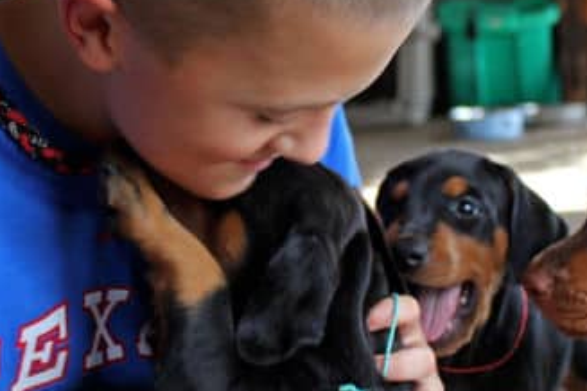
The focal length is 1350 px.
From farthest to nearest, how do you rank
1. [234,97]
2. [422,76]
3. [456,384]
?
1. [422,76]
2. [456,384]
3. [234,97]

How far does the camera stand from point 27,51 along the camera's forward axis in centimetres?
136

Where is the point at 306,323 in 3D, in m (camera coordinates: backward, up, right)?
(-1.20, -0.11, 0.01)

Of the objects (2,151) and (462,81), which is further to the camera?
(462,81)

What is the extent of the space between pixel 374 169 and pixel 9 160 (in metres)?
4.10

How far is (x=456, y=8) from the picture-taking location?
7486 mm

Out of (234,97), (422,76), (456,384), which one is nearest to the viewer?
(234,97)

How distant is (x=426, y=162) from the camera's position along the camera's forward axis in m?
2.05

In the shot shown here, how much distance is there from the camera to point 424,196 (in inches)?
78.8

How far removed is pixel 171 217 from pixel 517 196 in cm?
91

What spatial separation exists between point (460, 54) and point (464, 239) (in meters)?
5.62

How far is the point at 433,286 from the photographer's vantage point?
1.95m

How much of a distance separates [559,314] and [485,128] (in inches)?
187

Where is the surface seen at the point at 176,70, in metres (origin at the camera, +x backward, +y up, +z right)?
(-1.17, 0.11, -0.10)

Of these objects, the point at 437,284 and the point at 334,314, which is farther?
the point at 437,284

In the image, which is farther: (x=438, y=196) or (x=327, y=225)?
(x=438, y=196)

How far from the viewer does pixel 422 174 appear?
203 cm

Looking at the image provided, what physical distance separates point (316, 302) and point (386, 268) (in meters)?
0.28

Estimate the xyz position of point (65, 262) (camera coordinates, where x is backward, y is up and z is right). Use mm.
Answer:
(-1357, -68, -230)

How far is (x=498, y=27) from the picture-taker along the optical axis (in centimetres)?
727

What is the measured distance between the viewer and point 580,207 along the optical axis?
13.3 ft

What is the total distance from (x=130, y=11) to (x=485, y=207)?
0.96 meters

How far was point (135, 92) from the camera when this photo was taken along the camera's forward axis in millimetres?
1214
